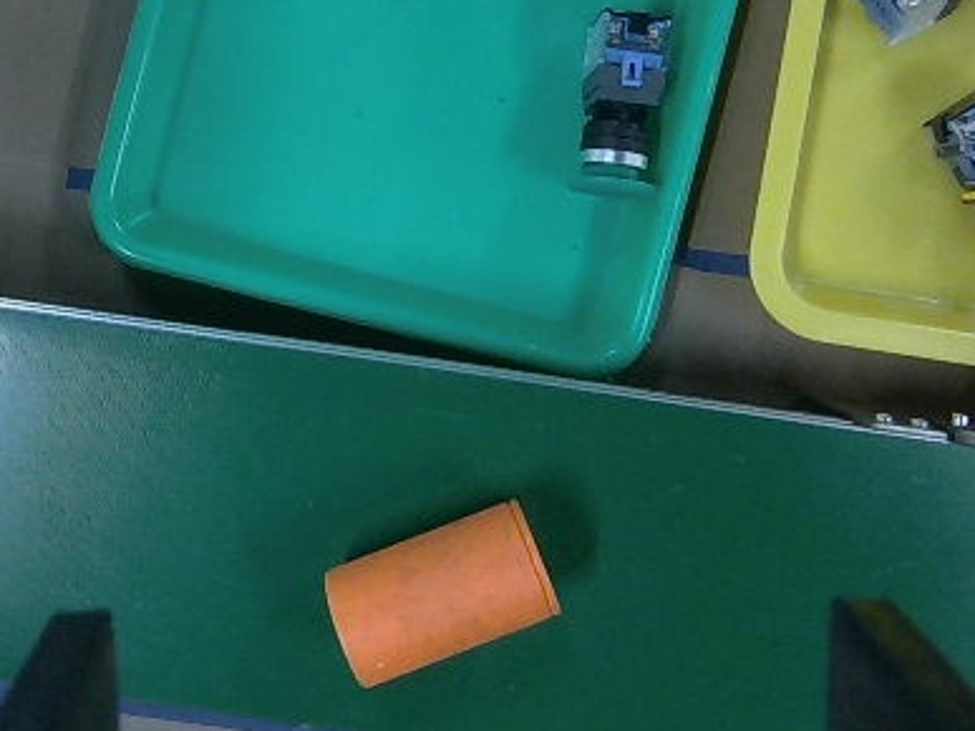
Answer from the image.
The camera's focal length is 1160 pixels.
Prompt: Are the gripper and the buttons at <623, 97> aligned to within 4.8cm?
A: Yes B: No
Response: B: No

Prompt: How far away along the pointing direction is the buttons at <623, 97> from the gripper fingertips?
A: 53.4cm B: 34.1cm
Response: B: 34.1cm

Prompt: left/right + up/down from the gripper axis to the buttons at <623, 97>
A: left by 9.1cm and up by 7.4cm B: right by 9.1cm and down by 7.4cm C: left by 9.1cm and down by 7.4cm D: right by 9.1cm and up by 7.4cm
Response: D: right by 9.1cm and up by 7.4cm

